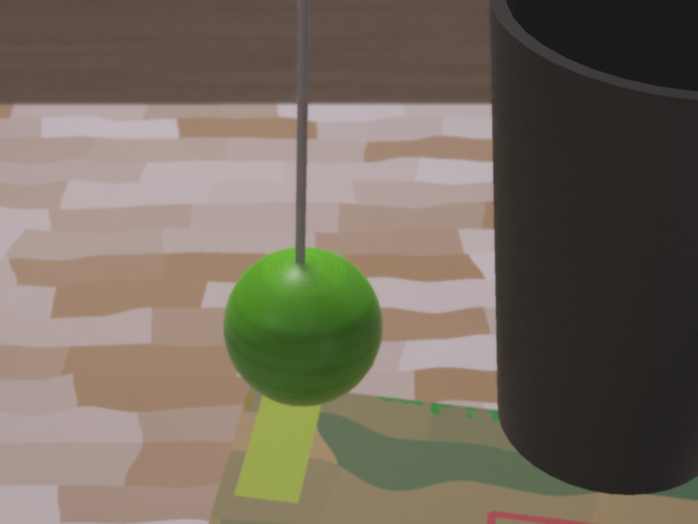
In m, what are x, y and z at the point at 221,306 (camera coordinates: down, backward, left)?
(0.017, -0.555, 0.050)

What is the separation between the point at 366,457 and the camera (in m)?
0.49

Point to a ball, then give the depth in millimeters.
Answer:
(303, 327), 338 millimeters

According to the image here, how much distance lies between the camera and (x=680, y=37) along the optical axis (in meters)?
0.30

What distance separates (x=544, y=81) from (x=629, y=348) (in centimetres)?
5.7

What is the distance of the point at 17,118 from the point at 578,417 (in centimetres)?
44.0

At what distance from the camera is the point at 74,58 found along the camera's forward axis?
2.23 meters

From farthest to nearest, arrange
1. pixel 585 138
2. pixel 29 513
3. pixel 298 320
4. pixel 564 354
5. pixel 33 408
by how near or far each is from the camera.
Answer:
pixel 33 408 → pixel 29 513 → pixel 298 320 → pixel 564 354 → pixel 585 138

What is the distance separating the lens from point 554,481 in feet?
1.58

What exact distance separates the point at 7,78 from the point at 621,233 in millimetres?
2013

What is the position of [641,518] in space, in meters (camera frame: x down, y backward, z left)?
(0.084, -0.469, -0.096)

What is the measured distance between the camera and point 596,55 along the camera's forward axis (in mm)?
298

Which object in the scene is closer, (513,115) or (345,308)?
(513,115)

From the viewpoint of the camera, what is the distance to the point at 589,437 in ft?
0.95

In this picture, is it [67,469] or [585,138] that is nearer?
[585,138]

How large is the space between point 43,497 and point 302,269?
0.17 metres

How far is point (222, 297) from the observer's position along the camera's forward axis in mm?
559

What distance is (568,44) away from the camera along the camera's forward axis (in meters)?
0.29
